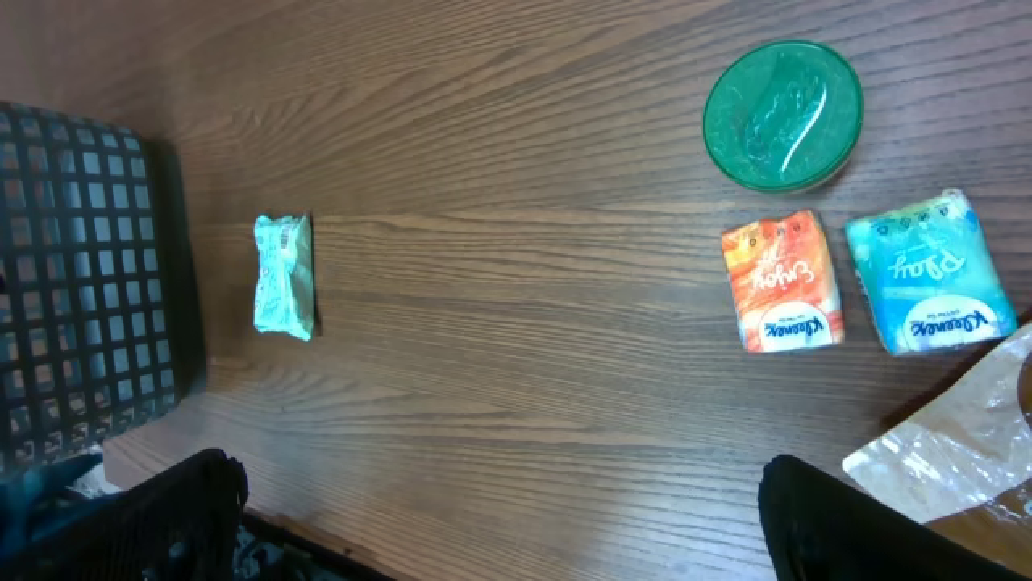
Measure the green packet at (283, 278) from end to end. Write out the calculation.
Actual size ≈ 11.6 cm
Endpoints: (283, 217), (283, 331)
Size in pixels = 331 - 217 = 114 px
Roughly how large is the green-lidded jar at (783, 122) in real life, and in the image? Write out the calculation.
Actual size ≈ 6.5 cm
Endpoints: (783, 42), (783, 192)
Size in pixels = 192 - 42 = 150 px
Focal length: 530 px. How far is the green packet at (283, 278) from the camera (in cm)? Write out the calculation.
Depth = focal length · actual size / size in pixels = 530 · 11.6 / 114 = 53.9 cm
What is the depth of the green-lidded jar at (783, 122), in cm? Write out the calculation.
Depth = focal length · actual size / size in pixels = 530 · 6.5 / 150 = 23.0 cm
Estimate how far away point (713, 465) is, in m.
0.350
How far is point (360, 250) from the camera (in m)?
0.500
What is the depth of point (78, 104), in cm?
77.6
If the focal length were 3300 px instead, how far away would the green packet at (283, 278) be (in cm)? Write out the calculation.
Depth = focal length · actual size / size in pixels = 3300 · 11.6 / 114 = 335.8 cm
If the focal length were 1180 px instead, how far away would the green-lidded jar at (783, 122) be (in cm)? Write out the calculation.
Depth = focal length · actual size / size in pixels = 1180 · 6.5 / 150 = 51.1 cm
